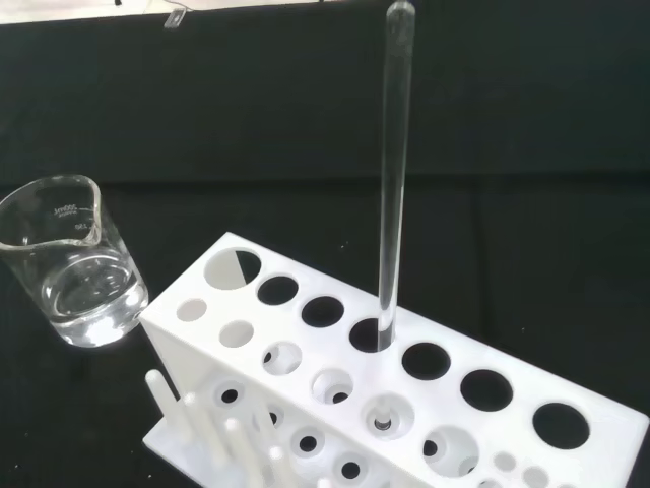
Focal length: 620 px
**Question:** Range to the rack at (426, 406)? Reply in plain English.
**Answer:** Estimated at 10.3 in.

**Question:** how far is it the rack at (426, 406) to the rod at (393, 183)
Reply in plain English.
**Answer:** Roughly 4.0 in in a straight line.

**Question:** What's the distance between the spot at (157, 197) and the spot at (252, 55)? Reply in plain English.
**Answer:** Just about 9.4 in.

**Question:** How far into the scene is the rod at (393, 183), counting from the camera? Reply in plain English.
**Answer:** 8.5 in, roughly.

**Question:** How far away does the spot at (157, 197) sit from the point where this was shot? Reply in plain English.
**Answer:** Depth: 20.7 in.

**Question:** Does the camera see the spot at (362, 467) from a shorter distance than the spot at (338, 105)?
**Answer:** Yes.

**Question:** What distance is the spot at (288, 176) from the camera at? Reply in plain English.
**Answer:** The spot at (288, 176) sits about 20.7 in away.

